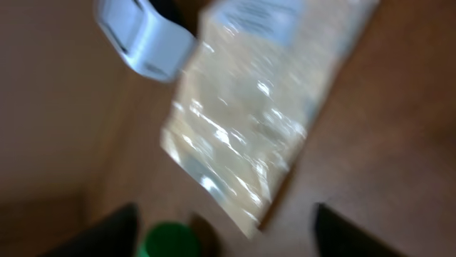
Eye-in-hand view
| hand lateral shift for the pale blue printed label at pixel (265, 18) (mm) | 34 right |
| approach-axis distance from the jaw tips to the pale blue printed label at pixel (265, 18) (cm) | 15.5 |
